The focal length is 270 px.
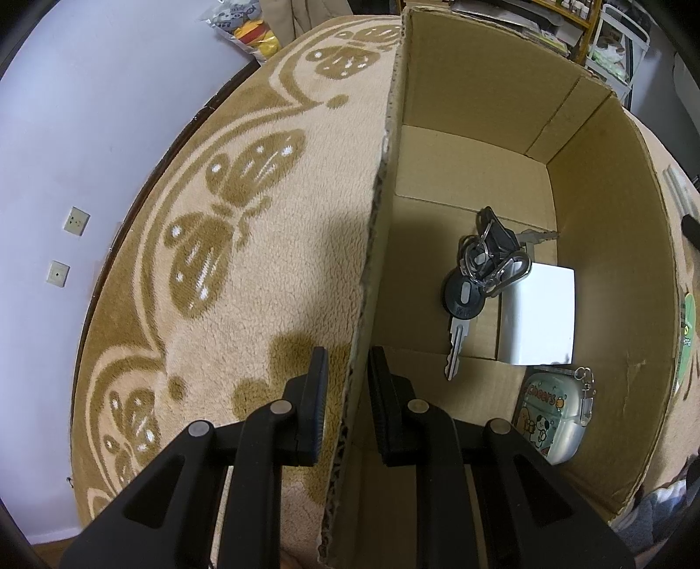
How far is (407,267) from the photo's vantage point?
165mm

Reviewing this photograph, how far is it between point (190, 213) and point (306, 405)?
9.12 inches

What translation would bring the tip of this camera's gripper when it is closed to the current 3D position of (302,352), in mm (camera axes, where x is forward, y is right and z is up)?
(42, -29, -8)

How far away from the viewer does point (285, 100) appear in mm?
242

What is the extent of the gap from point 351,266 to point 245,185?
128mm

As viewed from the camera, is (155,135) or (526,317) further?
(155,135)

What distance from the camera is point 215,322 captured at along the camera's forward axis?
191 mm

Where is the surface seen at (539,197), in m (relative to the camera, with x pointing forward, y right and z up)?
(0.161, 0.149, 0.069)

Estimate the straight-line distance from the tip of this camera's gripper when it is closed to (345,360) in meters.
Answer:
0.037

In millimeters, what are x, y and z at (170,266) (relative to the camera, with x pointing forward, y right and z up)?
(219, -168, 19)

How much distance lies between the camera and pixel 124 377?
0.679 ft

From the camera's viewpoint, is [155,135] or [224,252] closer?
[224,252]

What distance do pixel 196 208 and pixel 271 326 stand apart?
14.9 cm

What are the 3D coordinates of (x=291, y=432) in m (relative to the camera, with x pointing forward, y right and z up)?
(0.071, -0.016, -0.044)

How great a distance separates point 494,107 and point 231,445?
0.227 meters

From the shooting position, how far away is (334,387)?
162 mm

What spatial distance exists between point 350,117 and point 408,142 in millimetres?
73

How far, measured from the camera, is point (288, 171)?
21.1 centimetres

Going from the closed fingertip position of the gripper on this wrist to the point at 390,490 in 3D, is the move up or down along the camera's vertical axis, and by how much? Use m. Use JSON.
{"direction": "down", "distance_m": 0.099}

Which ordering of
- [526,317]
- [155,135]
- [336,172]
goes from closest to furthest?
[526,317] < [336,172] < [155,135]

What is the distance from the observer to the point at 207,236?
0.709 ft

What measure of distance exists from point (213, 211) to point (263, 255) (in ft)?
0.265

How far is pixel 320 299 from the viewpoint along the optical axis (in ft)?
0.588

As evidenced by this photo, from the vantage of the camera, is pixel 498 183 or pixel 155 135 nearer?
pixel 498 183

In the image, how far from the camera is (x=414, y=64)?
0.389 feet

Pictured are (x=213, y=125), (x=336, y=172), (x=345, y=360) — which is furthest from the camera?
(x=213, y=125)

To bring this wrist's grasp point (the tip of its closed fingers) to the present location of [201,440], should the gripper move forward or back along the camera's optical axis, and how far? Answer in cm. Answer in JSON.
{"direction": "back", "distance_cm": 7.1}
